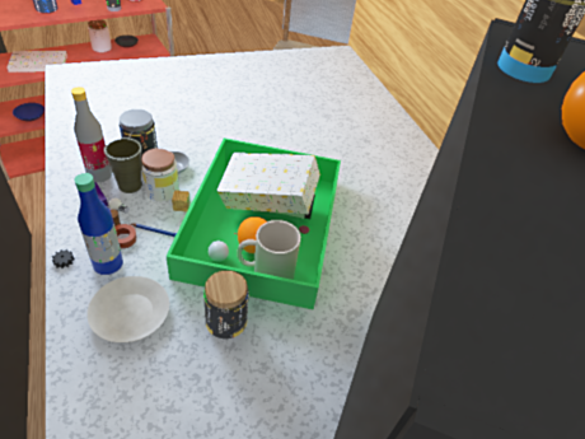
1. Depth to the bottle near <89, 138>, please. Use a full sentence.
Seen from the camera, the bottle near <89, 138> lies at a depth of 105 centimetres.
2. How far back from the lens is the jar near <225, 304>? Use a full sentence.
The estimated depth of the jar near <225, 304> from the camera is 80 centimetres.
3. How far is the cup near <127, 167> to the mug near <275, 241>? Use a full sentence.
Going straight from the cup near <127, 167> to the mug near <275, 241> covers 38 centimetres.
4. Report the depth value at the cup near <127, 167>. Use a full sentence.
In camera coordinates, the cup near <127, 167> has a depth of 106 centimetres.
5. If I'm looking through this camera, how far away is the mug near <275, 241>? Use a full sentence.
The camera sees the mug near <275, 241> at a depth of 99 centimetres.
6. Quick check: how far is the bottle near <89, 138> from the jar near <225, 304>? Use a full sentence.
The vector from the bottle near <89, 138> to the jar near <225, 304> has a length of 53 centimetres.
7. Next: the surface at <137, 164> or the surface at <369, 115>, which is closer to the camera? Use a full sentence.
Between the surface at <137, 164> and the surface at <369, 115>, the one that comes first in depth is the surface at <137, 164>.
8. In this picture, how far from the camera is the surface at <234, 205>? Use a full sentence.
The range from the camera to the surface at <234, 205> is 106 centimetres.
